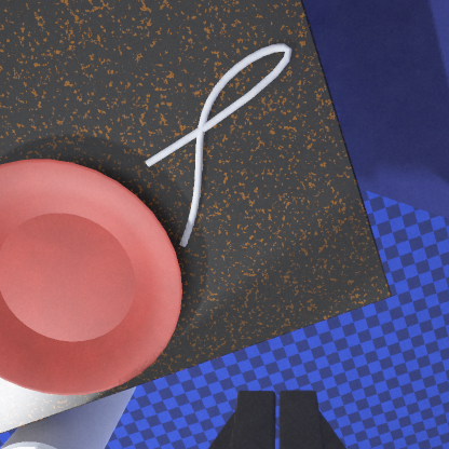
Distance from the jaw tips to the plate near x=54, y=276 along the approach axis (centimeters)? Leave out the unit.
24.9
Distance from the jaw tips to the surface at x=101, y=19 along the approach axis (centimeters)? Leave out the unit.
26.5
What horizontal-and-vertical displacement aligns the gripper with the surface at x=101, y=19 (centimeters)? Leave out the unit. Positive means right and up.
(-13.4, 14.8)
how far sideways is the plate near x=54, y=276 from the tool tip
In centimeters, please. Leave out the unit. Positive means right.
-19.5
